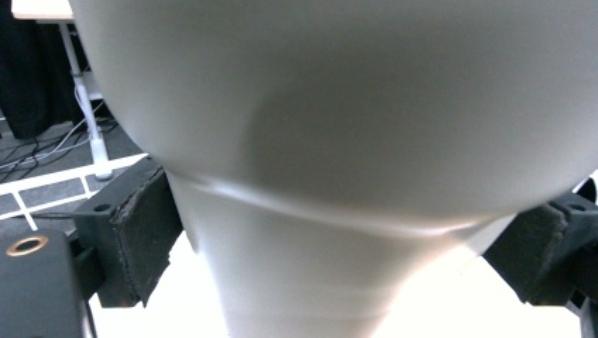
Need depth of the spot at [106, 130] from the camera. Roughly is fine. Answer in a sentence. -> The z-distance from the camera to the spot at [106, 130] is 1.83m.
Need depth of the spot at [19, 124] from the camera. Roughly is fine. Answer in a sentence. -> The z-distance from the camera to the spot at [19, 124] is 1.58m.
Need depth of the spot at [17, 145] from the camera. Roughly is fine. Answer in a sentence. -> The z-distance from the camera to the spot at [17, 145] is 1.58m.
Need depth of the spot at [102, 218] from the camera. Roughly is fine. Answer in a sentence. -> The z-distance from the camera to the spot at [102, 218] is 0.07m.
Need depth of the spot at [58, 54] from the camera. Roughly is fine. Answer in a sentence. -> The z-distance from the camera to the spot at [58, 54] is 1.49m.
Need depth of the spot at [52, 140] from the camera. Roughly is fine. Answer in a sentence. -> The z-distance from the camera to the spot at [52, 140] is 1.65m.
